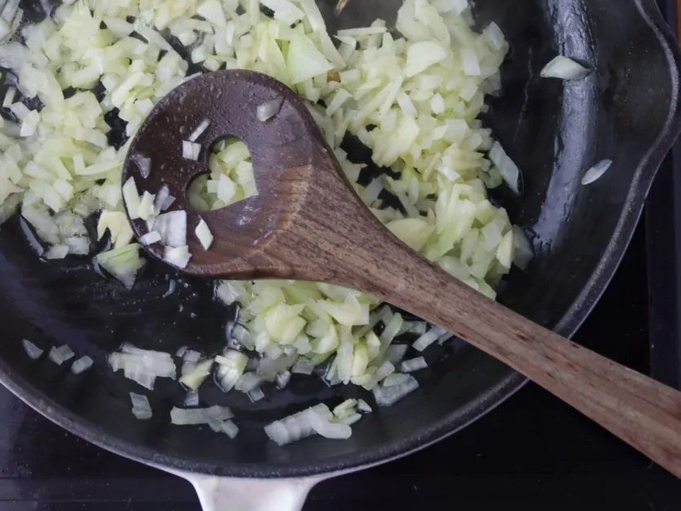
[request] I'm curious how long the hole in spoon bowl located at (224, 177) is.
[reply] 2.5 centimetres
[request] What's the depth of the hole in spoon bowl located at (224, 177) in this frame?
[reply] 34.6 centimetres
